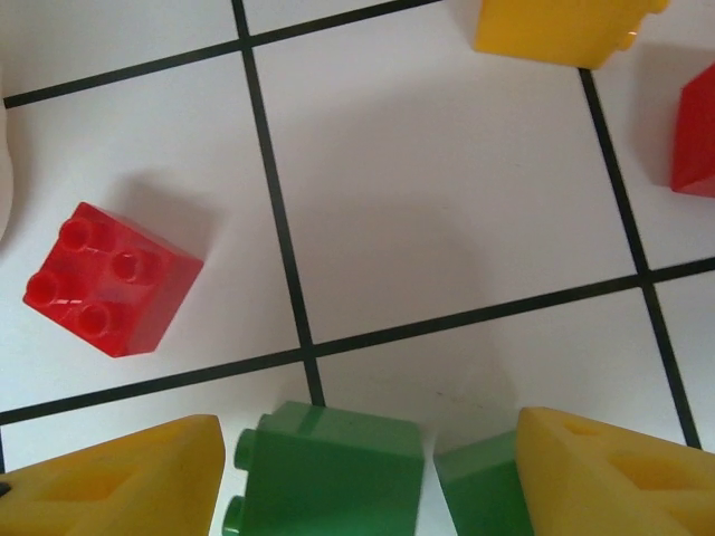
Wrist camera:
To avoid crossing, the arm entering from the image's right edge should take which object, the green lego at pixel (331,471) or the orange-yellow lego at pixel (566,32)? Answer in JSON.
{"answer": "the orange-yellow lego"}
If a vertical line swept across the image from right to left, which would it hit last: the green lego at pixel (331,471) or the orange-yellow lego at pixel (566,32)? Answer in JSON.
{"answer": "the green lego"}
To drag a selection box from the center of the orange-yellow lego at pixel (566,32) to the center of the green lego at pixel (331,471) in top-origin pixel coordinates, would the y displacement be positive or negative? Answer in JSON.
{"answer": "positive"}
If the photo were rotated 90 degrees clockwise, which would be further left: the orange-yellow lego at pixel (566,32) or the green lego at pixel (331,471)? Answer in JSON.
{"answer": "the green lego"}
